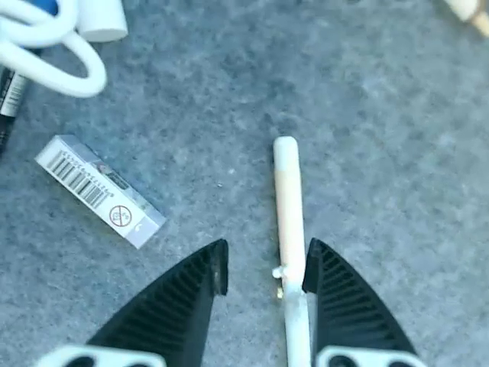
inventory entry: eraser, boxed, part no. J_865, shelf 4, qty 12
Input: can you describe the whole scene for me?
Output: a gripper with two black fingers comes in from the bottom of the view, over a speckled grey surface. a slim white stick-like object lies near the fingers, and a small whitish box with a barcode sits off to the left. a looped white object and part of a dark pen-like item are in the upper left, and something pale is cut off in the top right corner.
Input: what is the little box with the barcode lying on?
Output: a mottled grey surface
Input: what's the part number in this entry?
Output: J_865
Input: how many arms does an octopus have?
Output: eight
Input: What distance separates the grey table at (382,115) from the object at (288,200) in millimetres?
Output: Around 61 mm
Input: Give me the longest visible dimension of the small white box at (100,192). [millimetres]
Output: Around 58 mm
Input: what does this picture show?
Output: a black two-fingered gripper reaching toward a thin white stick-like object on a mottled grey surface, with a few other small items around it.
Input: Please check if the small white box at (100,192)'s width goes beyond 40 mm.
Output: No
